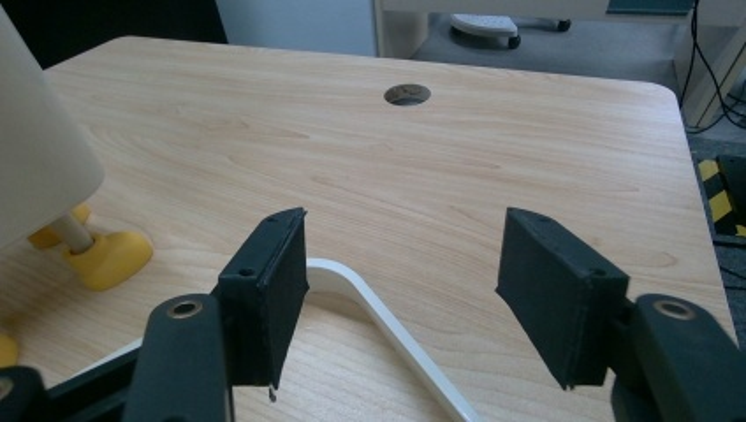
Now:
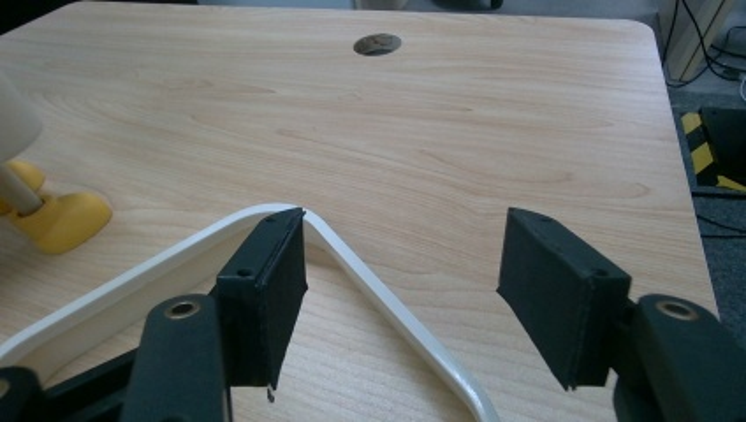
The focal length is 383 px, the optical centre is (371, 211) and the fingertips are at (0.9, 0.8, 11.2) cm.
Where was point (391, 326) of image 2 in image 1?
[423, 385]
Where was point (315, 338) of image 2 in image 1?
[350, 394]
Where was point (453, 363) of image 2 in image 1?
out of view
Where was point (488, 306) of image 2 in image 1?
[518, 372]
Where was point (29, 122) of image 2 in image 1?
[95, 167]
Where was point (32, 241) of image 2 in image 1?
[79, 277]
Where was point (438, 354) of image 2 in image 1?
out of view
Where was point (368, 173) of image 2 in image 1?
[400, 226]
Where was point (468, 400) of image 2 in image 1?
out of view
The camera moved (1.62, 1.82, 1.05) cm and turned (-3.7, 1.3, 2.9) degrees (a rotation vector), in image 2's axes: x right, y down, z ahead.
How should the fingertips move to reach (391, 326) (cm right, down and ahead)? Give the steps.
Same point in image 1: (423, 385)
Lens distortion: small
Without the rotation = (423, 385) rotated by (3.7, -1.3, -2.9) degrees = (421, 353)
Disparity in x = 421 − 391 = 30 px
Pixels from centre = 421 − 371 = 50 px
Depth = (focal length × move right − pixels from centre × move ahead) ÷ disparity = (383 × 1.62 − 50 × 1.05) ÷ 30 = (620.46 − 52.5) ÷ 30 = 567.96 ÷ 30 = 18.9 cm
Right of the camera = (x − centre x) × depth ÷ focal length = (391 − 371) × 18.9 ÷ 383 = 1.0 cm
Down from the camera = (y − centre y) × depth ÷ focal length = (326 − 211) × 18.9 ÷ 383 = 5.7 cm
From the fingertips = (right, down, depth) − fingertips = (1.0, 5.7, 18.9) − (0.9, 0.8, 11.2) = (0.1, 4.9, 7.7) cm
Would closing now pinch that exact spot? no
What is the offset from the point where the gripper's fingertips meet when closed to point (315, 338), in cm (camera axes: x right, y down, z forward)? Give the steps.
Same point in image 1: (350, 394)
Lens distortion: small
Without the rotation = (350, 394) rotated by (3.7, -1.3, -2.9) degrees = (350, 366)
Disparity in x = 350 − 315 = 35 px
Pixels from centre = 350 − 371 = -21 px
Depth = (focal length × move right − pixels from centre × move ahead) ÷ disparity = (383 × 1.62 − (-21) × 1.05) ÷ 35 = (620.46 − (-22.05)) ÷ 35 = 642.51 ÷ 35 = 18.4 cm
Right of the camera = (x − centre x) × depth ÷ focal length = (315 − 371) × 18.4 ÷ 383 = -2.7 cm
Down from the camera = (y − centre y) × depth ÷ focal length = (338 − 211) × 18.4 ÷ 383 = 6.1 cm
From the fingertips = (right, down, depth) − fingertips = (-2.7, 6.1, 18.4) − (0.9, 0.8, 11.2) = (-3.6, 5.3, 7.2) cm
Would closing now pinch that exact spot? no
